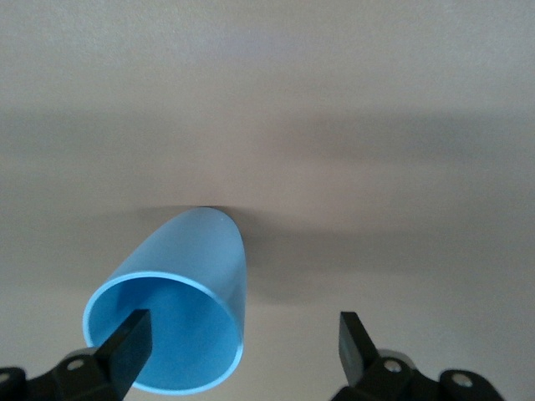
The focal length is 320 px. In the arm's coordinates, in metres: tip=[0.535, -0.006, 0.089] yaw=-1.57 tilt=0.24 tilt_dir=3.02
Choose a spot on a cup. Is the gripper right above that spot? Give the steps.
Cup: at (185, 275)
Where the gripper would land: (248, 319)
Gap right in the picture ≈ -0.027 m
Gap up in the picture ≈ 0.031 m
Picture right, in the arm's axes = (cos(yaw), sin(yaw)) = (cos(-1.57), sin(-1.57)) = (0.001, -1.000)
Picture up, in the arm's axes = (-sin(yaw), cos(yaw)) = (1.000, 0.001)
Move = gap right × picture right + gap up × picture up = -0.027 × (0.001, -1.000) + 0.031 × (1.000, 0.001) = (0.031, 0.027) m
Goal = tip + move = (0.535, -0.006) + (0.031, 0.027) = (0.566, 0.021) m
Distance to move = √(0.031² + 0.027²) = 0.041 m
Lined up (within 0.02 m)? 0.041 ≥ 0.02, so no
